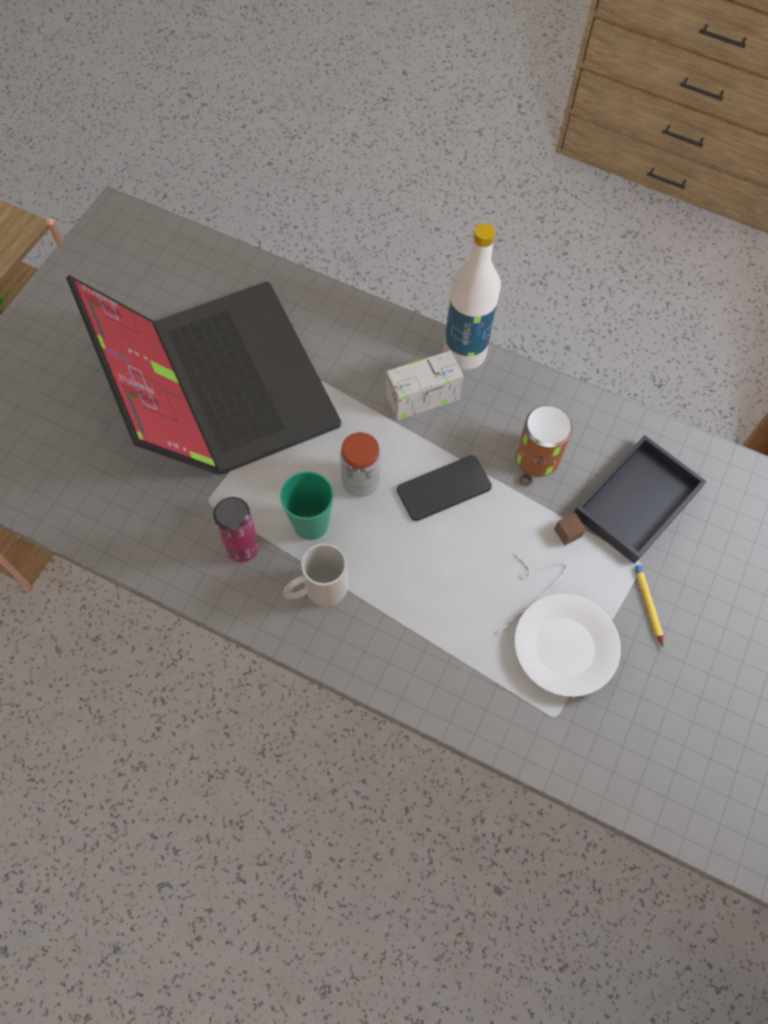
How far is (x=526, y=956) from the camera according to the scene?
2015 mm

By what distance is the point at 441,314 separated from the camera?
107.66 inches

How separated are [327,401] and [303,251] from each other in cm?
144.1

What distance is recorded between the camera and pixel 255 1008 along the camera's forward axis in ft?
6.445

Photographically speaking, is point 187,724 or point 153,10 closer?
point 187,724

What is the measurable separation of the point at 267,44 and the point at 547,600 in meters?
2.626

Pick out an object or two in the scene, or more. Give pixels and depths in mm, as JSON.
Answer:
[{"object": "tray", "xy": [639, 498], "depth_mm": 1477}]

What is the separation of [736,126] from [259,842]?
2333 mm

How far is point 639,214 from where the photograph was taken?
2910mm

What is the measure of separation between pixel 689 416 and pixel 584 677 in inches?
57.94

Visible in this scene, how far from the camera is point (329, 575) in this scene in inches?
55.60

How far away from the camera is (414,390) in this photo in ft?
4.837

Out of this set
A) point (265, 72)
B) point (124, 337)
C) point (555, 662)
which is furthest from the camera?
point (265, 72)

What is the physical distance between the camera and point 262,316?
1.604 meters

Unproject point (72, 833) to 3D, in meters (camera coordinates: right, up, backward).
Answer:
(-0.718, -0.741, -2.106)

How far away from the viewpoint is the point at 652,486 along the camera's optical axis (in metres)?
1.487

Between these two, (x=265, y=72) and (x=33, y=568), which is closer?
(x=33, y=568)

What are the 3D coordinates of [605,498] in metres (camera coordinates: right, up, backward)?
(0.358, 0.022, -1.476)
